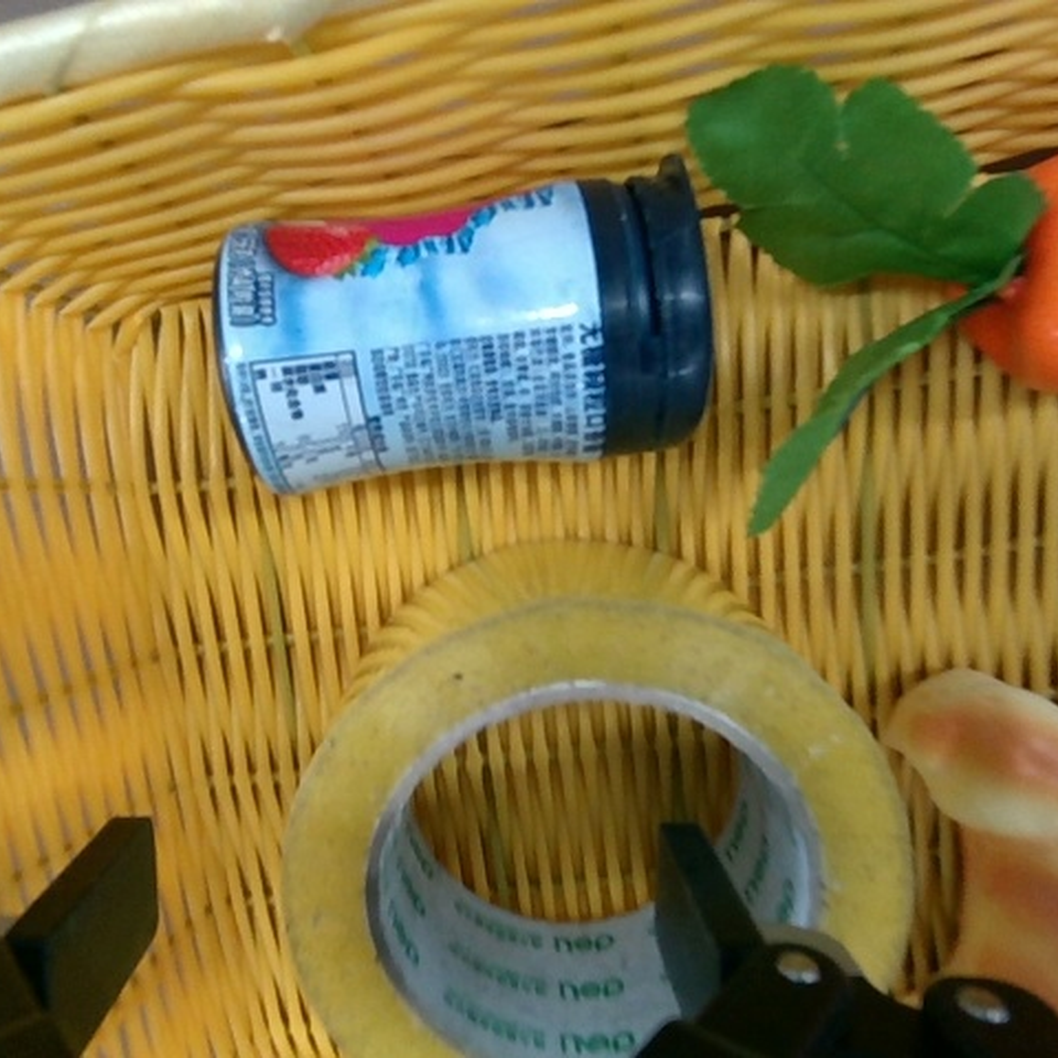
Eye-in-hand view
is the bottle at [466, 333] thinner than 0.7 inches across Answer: No
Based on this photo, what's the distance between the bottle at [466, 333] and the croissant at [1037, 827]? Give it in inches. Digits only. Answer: 5.7
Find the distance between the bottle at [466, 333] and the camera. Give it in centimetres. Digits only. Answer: 13.3
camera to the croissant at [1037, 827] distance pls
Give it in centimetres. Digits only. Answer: 16.4
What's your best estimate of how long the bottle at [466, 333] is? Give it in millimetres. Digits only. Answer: 77
